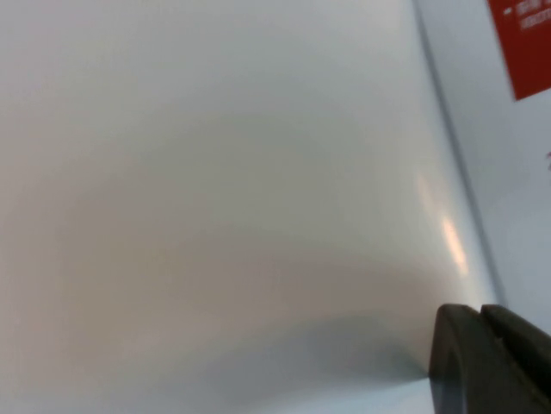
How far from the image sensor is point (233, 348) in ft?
0.438

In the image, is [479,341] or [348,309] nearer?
[479,341]

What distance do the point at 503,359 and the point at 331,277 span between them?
6.4 cm

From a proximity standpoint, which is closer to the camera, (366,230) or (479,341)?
(479,341)

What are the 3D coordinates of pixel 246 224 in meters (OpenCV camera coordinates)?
(-0.007, 0.003, 0.139)

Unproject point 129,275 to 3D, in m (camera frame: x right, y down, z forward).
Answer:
(-0.034, 0.015, 0.125)

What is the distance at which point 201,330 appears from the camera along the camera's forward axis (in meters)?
0.131

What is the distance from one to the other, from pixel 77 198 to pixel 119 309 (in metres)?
0.028

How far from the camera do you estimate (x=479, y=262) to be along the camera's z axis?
0.552 ft

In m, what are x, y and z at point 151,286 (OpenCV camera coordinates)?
(-0.029, 0.018, 0.127)

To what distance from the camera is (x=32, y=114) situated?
121 mm

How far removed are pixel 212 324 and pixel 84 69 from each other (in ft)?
0.230

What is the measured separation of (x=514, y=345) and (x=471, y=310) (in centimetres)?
1.6

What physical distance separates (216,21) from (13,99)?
0.186 ft

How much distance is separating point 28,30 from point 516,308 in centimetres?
15.7

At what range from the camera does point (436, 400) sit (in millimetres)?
111

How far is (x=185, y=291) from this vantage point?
0.428 ft

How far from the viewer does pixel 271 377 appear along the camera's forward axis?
137 millimetres

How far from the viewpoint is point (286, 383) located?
0.453 feet

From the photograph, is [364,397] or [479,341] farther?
[364,397]

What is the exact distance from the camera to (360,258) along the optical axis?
0.496 feet
